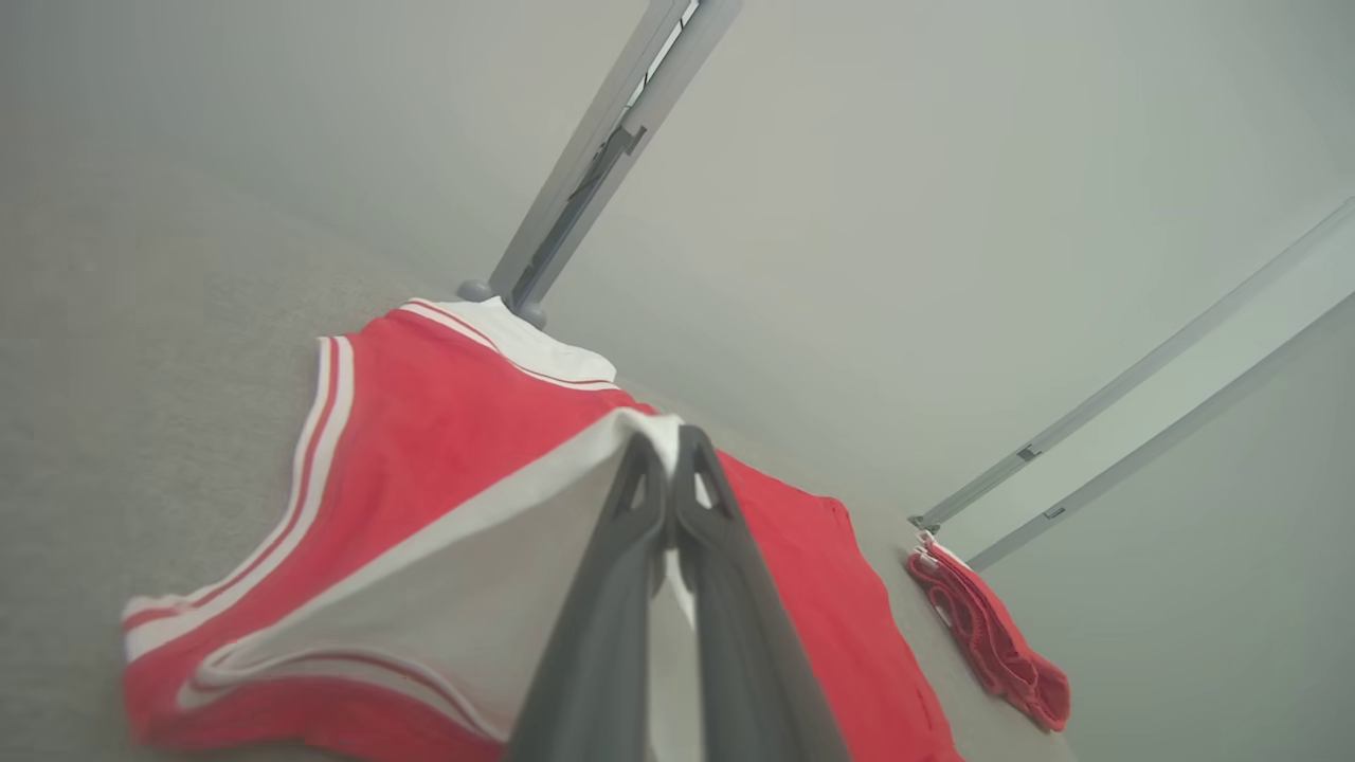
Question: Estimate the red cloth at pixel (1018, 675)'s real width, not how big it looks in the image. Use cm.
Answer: 4.8 cm

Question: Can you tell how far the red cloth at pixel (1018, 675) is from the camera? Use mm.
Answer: 426 mm

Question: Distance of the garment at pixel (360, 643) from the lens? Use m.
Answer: 0.145 m

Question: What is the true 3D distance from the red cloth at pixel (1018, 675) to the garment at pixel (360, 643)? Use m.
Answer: 0.501 m

